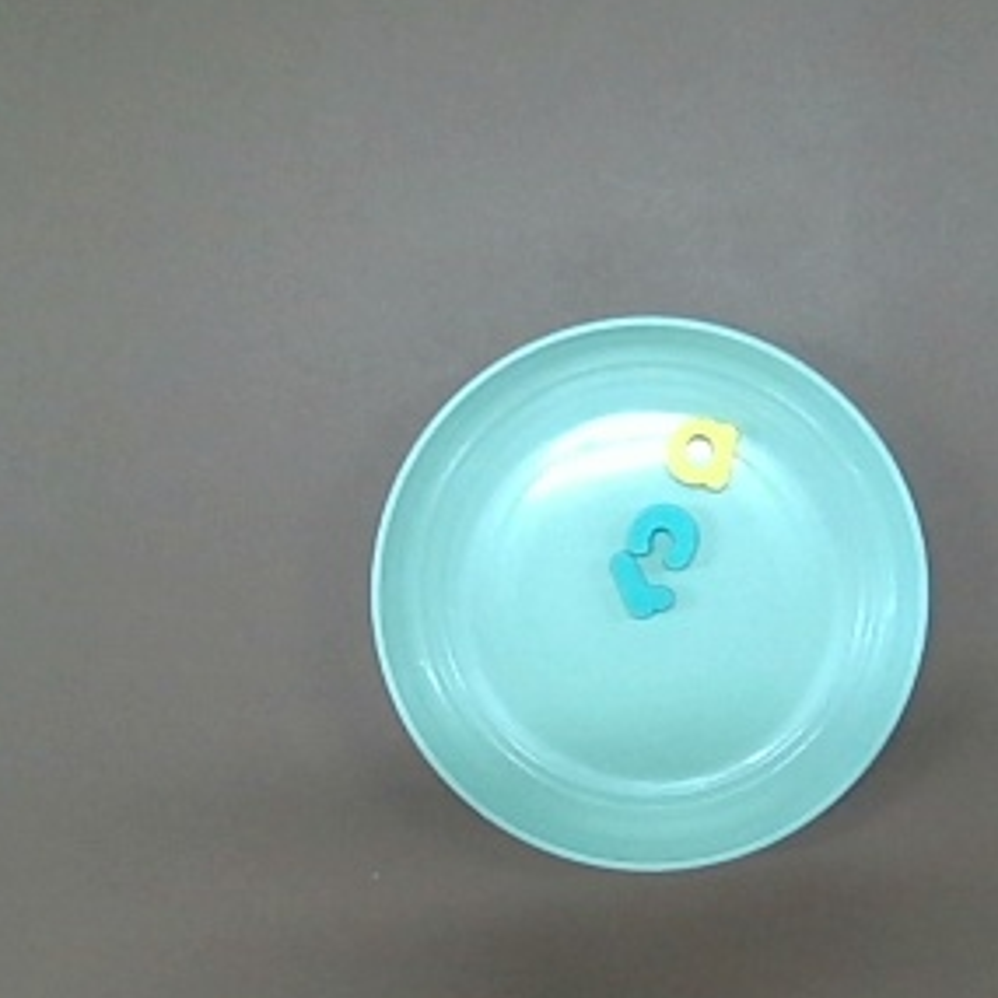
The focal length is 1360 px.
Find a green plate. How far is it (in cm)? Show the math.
Position in the image: (649, 558)
Opposite edges: (455, 399), (846, 790)
Span in the image = sqrt((846 - 455)^2 + (790 - 399)^2) = 553 px
Real span: about 19.7 cm
Distance from the camera = focal length * real span / span in the image = 1360 * 19.7 / 553 = 48.4 cm
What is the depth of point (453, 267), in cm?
49.6
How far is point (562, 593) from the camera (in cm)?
50.3
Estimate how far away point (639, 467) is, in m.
0.496
